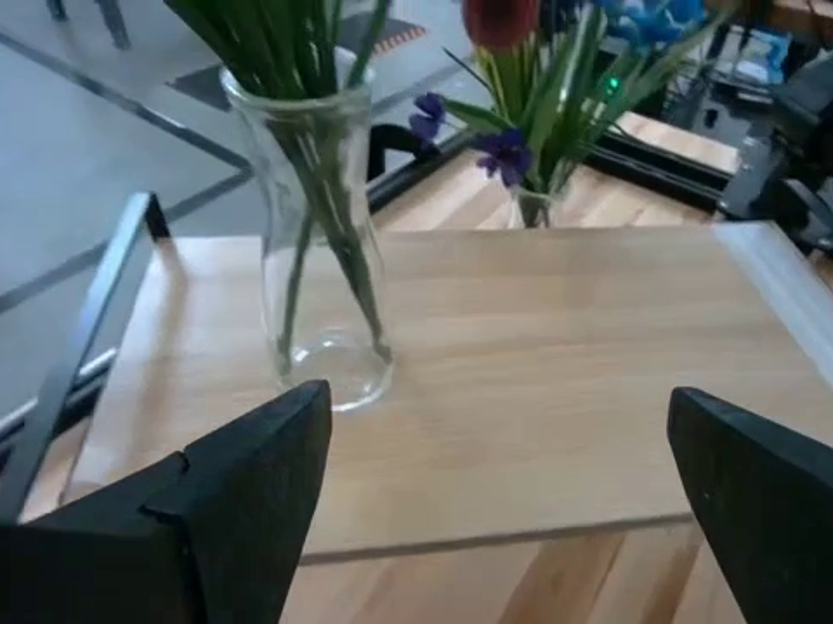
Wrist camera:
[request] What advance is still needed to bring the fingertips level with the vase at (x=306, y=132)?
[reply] 3.3 inches
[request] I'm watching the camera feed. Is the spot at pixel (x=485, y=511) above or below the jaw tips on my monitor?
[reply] Below
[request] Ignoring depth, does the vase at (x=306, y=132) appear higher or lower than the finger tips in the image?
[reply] Higher
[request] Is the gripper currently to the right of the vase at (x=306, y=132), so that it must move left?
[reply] Yes
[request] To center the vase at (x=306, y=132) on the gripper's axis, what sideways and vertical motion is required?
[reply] Left 2.2 inches and up 2.0 inches
